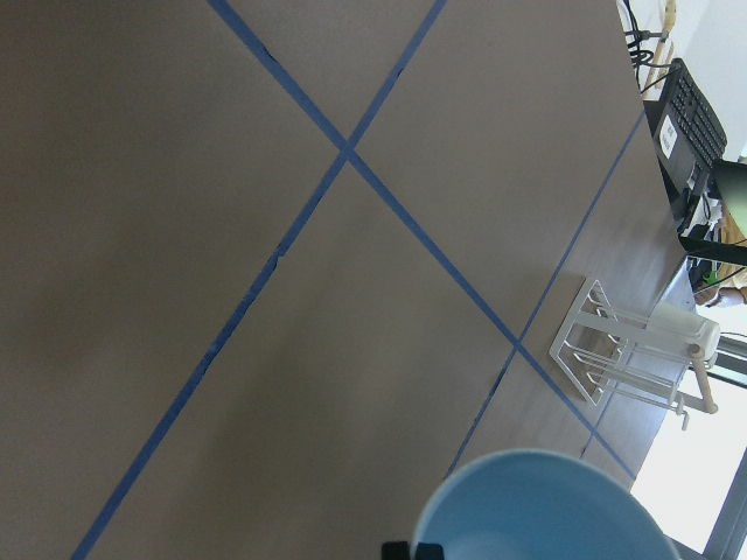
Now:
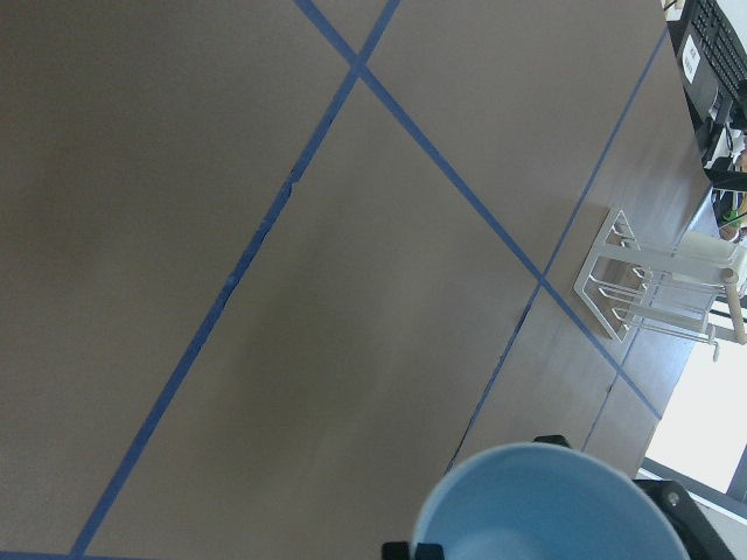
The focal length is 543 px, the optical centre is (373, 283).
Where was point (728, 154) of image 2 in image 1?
[706, 222]
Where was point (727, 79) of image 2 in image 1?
[705, 153]
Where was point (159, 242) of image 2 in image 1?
[146, 312]
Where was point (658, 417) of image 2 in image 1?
[633, 477]
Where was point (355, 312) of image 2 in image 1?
[332, 377]
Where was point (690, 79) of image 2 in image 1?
[667, 155]
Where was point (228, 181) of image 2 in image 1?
[216, 256]
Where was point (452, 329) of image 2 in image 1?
[427, 393]
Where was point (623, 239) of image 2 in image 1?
[599, 307]
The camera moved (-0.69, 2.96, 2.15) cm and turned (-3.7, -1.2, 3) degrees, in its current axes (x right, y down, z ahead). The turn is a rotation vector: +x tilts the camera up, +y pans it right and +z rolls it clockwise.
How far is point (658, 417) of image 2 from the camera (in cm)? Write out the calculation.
In image 1: (633, 477)
Lens distortion: small
Without the rotation = (633, 477) rotated by (3.7, 1.2, -3) degrees = (651, 426)
Disparity in y = 426 - 417 = 9 px, too small to triangulate
Estimated depth ≈ 124.8 cm
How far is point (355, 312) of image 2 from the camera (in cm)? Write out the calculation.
In image 1: (332, 377)
Lens distortion: small
Without the rotation = (332, 377) rotated by (3.7, 1.2, -3) degrees = (348, 343)
Disparity in y = 343 - 312 = 31 px
Pixels from centre = 343 - 283 = 60 px
Depth = (focal length × move down - pixels from centre × move ahead) / disparity = (543 × 2.96 - 60 × 2.15) / 31 = (1607.28 - 129) / 31 = 1478.28 / 31 = 47.7 cm
